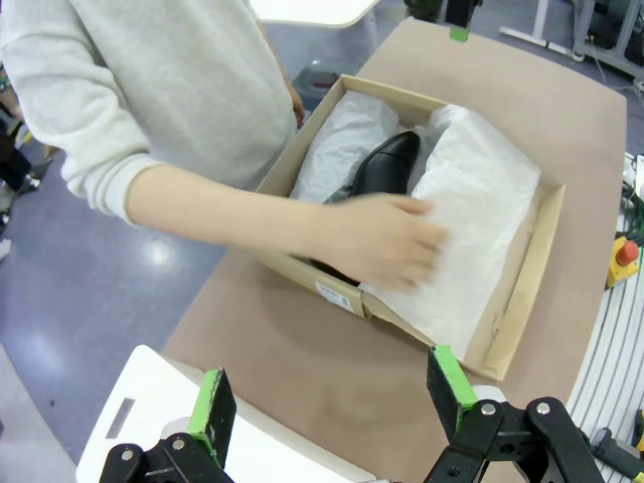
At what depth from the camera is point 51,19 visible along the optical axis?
0.294 m

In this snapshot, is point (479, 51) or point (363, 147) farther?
point (479, 51)

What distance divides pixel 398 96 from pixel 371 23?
0.722 metres

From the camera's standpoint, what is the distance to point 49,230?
2.138 metres

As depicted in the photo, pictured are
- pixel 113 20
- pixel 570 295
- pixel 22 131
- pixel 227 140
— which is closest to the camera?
pixel 113 20

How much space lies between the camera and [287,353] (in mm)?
529

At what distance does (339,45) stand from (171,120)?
6.480 ft

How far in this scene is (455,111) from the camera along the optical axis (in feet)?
1.638

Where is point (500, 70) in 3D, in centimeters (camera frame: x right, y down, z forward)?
(39.2, -38.9, 67.6)

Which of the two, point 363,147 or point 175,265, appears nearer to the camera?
point 363,147

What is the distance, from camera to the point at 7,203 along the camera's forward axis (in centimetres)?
237.5

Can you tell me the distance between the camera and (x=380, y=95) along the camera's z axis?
0.575 metres

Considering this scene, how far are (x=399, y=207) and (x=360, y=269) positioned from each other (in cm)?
8.0

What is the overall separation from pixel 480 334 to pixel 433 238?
20.6cm

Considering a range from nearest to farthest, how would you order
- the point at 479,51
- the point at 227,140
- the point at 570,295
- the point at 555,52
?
the point at 570,295 < the point at 227,140 < the point at 479,51 < the point at 555,52

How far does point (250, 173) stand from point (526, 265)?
515 mm

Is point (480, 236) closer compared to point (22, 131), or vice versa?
point (480, 236)

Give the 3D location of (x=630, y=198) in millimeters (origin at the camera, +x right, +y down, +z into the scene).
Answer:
(667, -106, 588)

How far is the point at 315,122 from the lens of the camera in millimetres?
569

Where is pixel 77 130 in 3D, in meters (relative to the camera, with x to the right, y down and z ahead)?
(-0.299, -0.143, 0.361)

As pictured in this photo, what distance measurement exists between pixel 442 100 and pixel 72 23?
0.656m

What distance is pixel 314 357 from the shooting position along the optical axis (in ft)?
1.705

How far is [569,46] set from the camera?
1.782m
